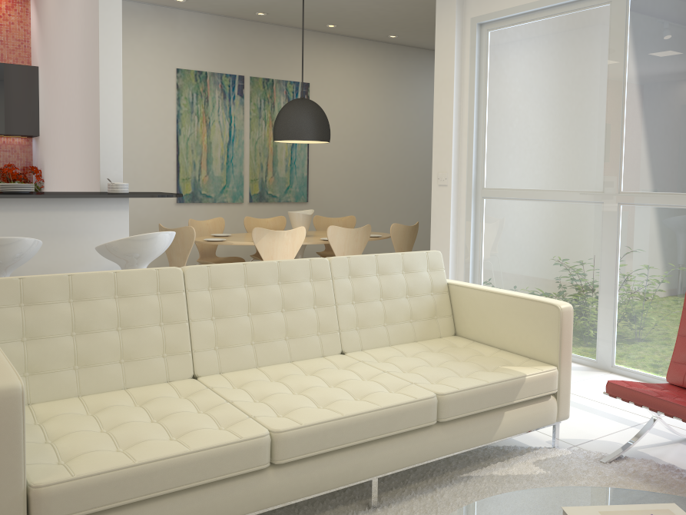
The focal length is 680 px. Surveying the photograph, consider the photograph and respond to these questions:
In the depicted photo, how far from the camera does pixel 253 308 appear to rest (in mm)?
3243

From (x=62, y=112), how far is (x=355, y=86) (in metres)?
4.20

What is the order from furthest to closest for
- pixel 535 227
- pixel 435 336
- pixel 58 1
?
pixel 58 1, pixel 535 227, pixel 435 336

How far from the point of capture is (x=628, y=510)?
1.84 metres

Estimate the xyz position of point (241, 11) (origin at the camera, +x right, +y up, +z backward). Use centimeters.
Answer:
(-114, 277, -755)

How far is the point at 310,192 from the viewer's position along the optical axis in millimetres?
8684

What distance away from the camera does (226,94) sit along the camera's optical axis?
7878 millimetres

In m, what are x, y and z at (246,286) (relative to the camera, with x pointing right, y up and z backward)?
(-0.46, -0.14, -3.25)

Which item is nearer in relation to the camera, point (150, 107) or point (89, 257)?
point (89, 257)

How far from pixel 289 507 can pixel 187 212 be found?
5.46 metres

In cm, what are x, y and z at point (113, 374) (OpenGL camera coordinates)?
(-94, -48, -284)

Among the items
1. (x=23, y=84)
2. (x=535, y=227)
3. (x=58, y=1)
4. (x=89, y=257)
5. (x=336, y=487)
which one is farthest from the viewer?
(x=23, y=84)

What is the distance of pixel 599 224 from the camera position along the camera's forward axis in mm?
4813

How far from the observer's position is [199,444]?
2314mm

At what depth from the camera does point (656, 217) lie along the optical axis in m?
4.45

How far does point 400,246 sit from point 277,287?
3.67 m

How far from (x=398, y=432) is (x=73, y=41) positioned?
420cm

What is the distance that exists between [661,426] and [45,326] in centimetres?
316

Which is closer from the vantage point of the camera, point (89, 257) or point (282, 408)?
point (282, 408)

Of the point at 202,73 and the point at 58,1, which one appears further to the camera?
the point at 202,73

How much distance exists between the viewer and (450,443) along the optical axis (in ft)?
9.64

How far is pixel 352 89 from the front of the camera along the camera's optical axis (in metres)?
8.88

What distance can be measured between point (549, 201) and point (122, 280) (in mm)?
3408
